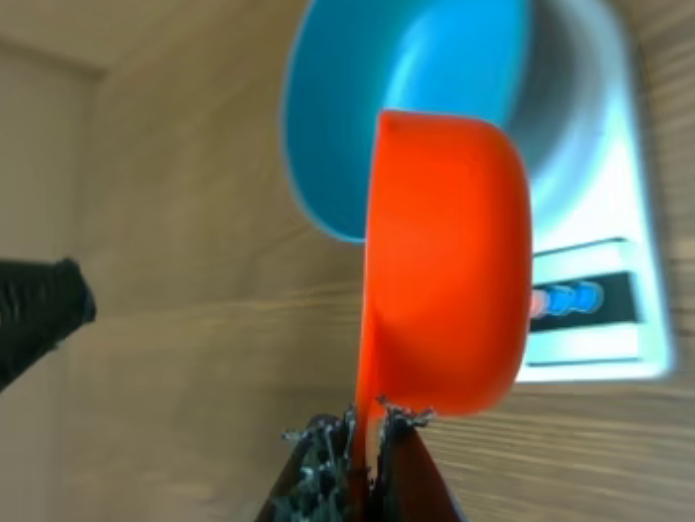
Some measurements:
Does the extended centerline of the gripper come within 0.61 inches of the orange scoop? No.
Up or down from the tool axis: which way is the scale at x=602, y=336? For pointing at the scale at x=602, y=336, the required vertical shift in the tool frame is down.
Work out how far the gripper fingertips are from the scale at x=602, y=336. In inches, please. The scale at x=602, y=336 lies roughly 9 inches from the fingertips.
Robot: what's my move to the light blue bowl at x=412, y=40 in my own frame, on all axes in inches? Your fingertips get to the light blue bowl if you move the hand 1 inch right, 0 inches up and 12 inches forward.
